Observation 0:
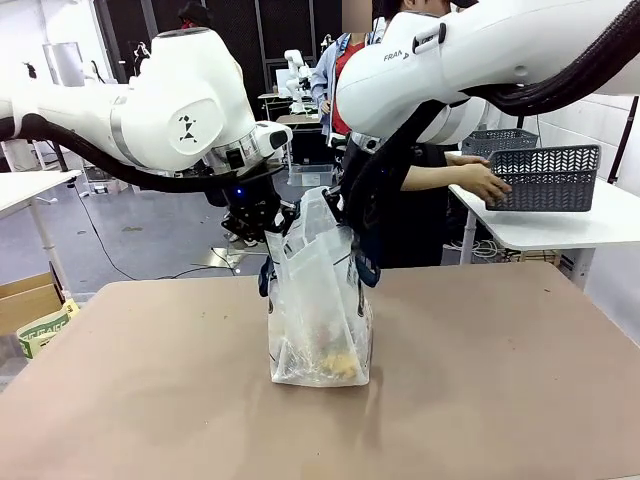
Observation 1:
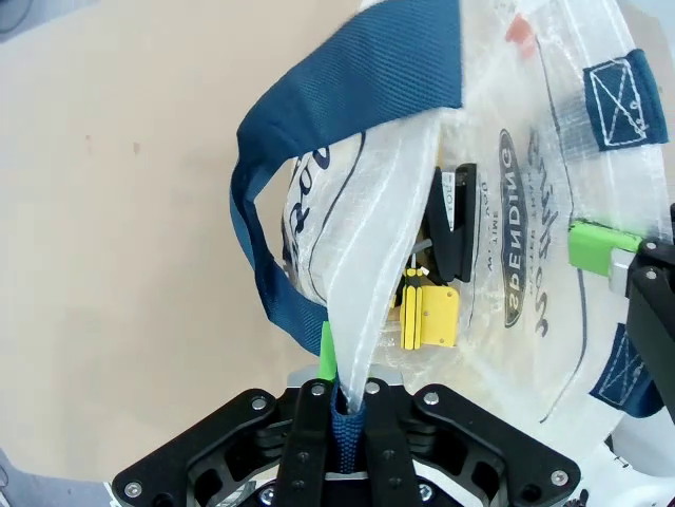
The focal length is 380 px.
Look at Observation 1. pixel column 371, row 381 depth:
11.7 cm.
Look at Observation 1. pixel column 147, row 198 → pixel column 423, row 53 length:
33.8 cm.
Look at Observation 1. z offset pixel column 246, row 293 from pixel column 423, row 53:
29.0 cm.
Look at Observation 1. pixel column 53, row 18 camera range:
29.5 cm.
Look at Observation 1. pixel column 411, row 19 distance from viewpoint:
8.5 cm.
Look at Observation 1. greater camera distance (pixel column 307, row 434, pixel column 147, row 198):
Pixel column 147, row 198.
